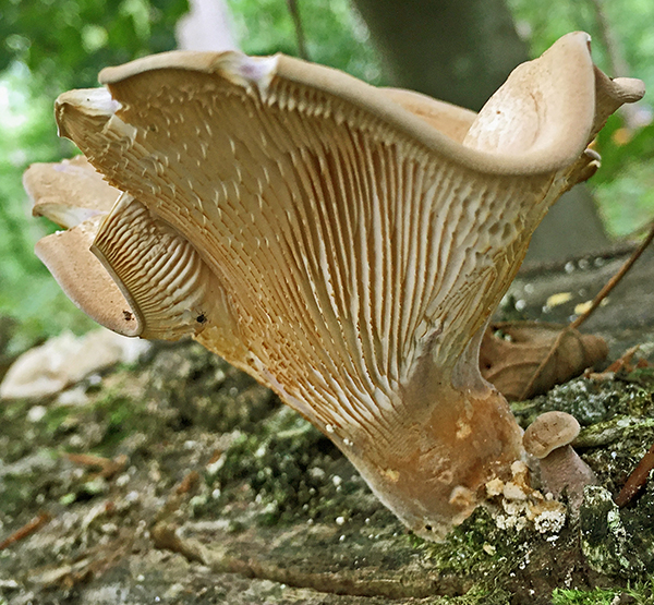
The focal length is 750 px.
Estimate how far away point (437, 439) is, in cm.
11.8
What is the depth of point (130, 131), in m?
0.095
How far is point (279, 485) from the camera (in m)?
0.145
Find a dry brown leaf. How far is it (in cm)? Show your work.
Location: (535, 357)
Opposite edges: (480, 362), (607, 349)
Size in the image = √((607 − 480)² + (362 − 349)²) = 128 px
True size ≈ 2.4 cm
Distance from the camera = focal length × true size / size in the image = 750 × 2.4 / 128 = 14.1 cm
